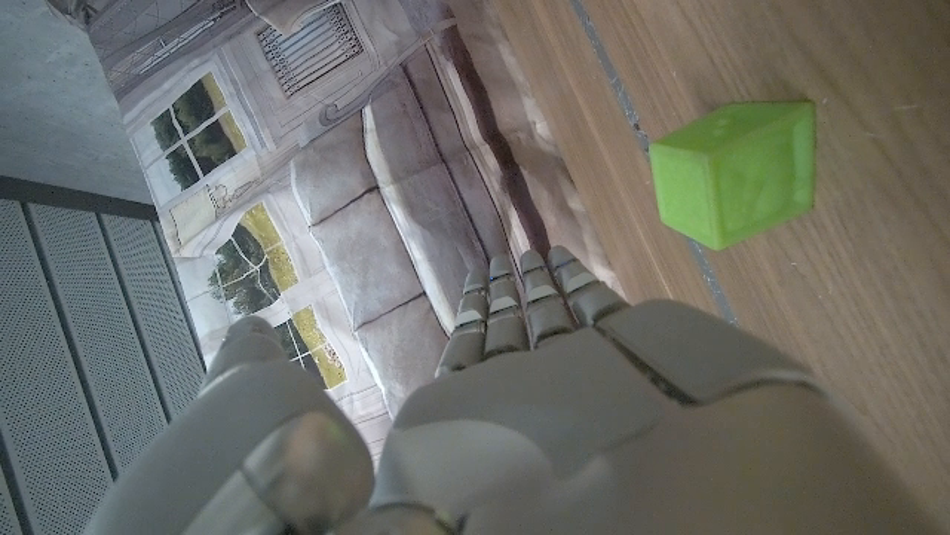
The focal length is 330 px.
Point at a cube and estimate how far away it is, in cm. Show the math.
Position in the image: (734, 162)
Opposite edges: (732, 104), (732, 244)
Size in pixels = 244 - 104 = 140 px
Real size ~ 7.9 cm
Depth = focal length * real size / size in pixels = 330 * 7.9 / 140 = 18.6 cm
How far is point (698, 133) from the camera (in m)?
0.19
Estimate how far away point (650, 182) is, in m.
0.34
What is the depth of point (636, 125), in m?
0.32
